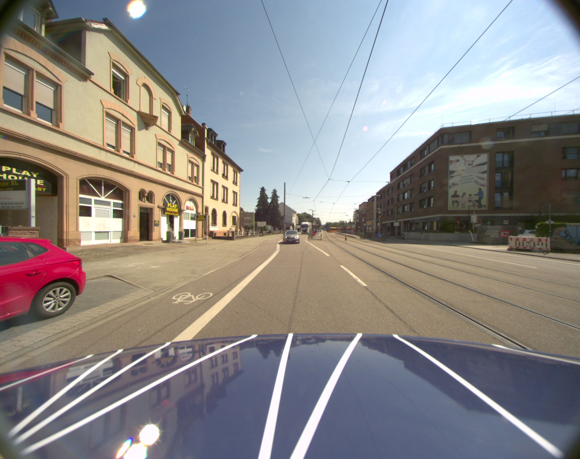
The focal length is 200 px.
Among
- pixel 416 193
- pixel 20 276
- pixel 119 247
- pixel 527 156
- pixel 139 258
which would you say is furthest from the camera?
pixel 416 193

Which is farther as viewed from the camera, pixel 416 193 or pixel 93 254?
pixel 416 193

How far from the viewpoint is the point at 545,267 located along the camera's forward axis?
9517mm

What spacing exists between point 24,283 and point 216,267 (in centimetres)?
607

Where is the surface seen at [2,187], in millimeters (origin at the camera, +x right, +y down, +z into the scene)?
(-8714, -1325, 6153)

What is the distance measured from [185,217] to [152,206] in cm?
448

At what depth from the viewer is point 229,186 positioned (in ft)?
97.1

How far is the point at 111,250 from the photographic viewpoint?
11465 mm

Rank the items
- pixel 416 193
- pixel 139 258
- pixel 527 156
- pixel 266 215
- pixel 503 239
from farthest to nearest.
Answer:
pixel 266 215 > pixel 416 193 > pixel 527 156 > pixel 503 239 > pixel 139 258

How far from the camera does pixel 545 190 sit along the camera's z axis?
28315mm

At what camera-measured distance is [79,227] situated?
10706mm

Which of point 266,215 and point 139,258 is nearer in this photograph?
point 139,258

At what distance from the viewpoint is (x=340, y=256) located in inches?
481

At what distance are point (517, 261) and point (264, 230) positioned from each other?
38.6 m

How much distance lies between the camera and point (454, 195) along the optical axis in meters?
31.1

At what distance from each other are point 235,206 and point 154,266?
24193 millimetres

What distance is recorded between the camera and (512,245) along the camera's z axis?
16425mm

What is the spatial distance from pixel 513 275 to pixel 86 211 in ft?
65.2

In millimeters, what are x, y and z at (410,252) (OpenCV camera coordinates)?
(8687, 1505, 14846)

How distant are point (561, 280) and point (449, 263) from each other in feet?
12.3

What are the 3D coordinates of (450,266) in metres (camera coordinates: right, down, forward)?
(7.23, 1.59, 9.24)

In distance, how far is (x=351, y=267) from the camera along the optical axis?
8.66 metres

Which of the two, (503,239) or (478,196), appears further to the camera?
(478,196)
